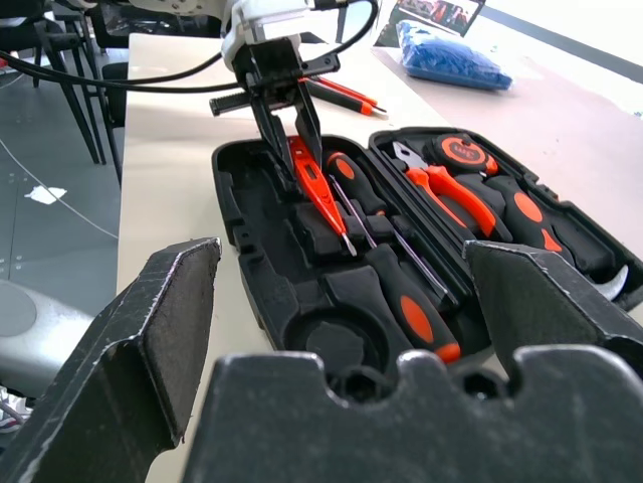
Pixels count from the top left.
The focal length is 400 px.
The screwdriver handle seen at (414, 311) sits 238 mm from the camera.
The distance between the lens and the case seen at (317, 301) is 242 mm.
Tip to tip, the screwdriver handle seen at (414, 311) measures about 89 mm.
